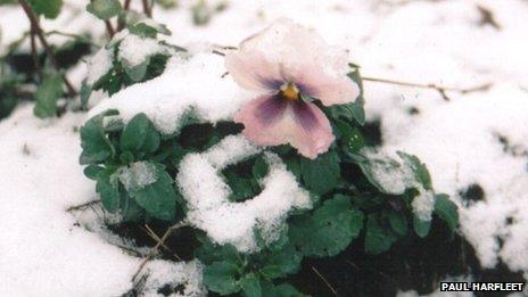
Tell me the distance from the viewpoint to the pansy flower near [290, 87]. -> 42.3 cm
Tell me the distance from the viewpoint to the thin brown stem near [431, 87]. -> 50.0 cm
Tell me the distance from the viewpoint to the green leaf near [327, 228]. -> 43.8 cm
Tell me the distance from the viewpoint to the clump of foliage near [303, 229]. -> 43.7 cm
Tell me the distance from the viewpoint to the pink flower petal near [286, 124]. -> 42.2 cm
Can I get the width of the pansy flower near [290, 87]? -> 6.5 cm
